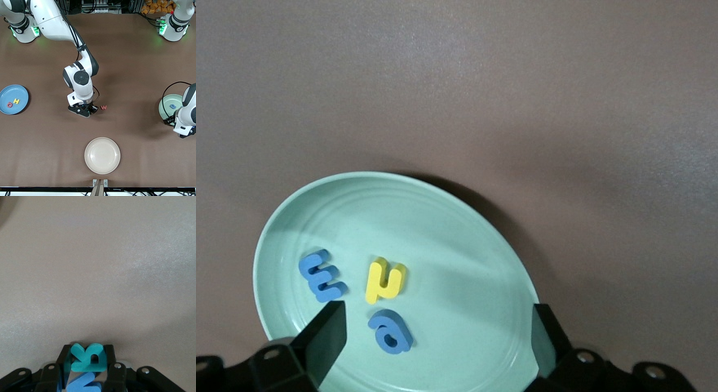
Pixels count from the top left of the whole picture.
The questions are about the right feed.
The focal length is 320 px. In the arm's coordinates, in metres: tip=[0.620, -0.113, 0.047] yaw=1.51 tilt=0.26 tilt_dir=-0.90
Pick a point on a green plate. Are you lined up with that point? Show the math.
Green plate: at (441, 221)
Going straight down, the gripper lands at: (457, 275)
Gap right in the picture: about -0.009 m
Gap up in the picture: about 0.038 m
Picture right, in the arm's axes = (cos(yaw), sin(yaw)) = (cos(1.51), sin(1.51)) = (0.061, 0.998)
Picture up, in the arm's axes = (-sin(yaw), cos(yaw)) = (-0.998, 0.061)
Move = gap right * picture right + gap up * picture up = -0.009 * (0.061, 0.998) + 0.038 * (-0.998, 0.061) = (-0.038, -0.007) m
New position = tip + move = (0.620, -0.113) + (-0.038, -0.007) = (0.582, -0.120) m
Distance to move = sqrt((-0.038)^2 + (-0.007)^2) = 0.039 m
Lined up (within 0.02 m)? 0.039 >= 0.02, so no
